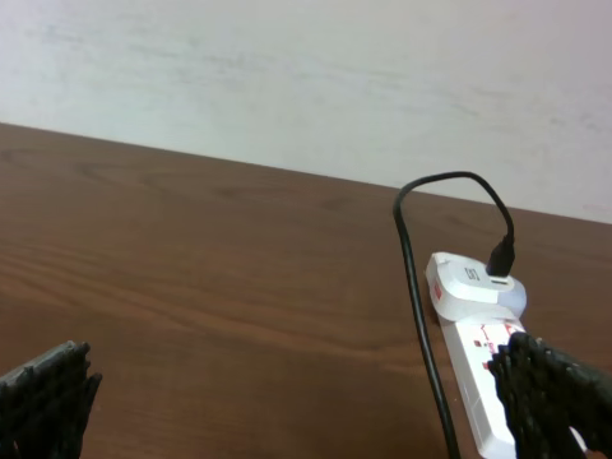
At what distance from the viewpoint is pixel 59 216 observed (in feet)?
1.412

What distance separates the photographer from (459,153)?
0.600m

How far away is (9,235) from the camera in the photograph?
0.390 m

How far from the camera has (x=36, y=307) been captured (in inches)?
12.48

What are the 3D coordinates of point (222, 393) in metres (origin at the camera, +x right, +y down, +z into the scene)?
(-0.057, 0.111, 0.278)

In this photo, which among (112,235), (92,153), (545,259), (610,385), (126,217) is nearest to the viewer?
(610,385)

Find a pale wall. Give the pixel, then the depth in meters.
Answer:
(260, 77), 0.560 meters

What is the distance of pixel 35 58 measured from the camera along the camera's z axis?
0.561m

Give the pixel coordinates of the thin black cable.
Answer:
[418,318]

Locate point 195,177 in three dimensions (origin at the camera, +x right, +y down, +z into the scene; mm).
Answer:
(-151, -70, 555)

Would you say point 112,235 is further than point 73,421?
Yes

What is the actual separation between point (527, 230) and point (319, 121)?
312 millimetres

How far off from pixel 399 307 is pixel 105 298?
0.257 meters

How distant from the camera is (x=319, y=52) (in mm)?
542

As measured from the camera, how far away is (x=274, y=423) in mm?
265

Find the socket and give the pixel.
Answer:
(482, 371)

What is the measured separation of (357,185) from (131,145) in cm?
34.7

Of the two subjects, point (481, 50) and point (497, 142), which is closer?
point (481, 50)

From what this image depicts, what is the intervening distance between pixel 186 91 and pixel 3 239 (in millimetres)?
305

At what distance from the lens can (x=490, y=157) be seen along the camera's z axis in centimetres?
60.0
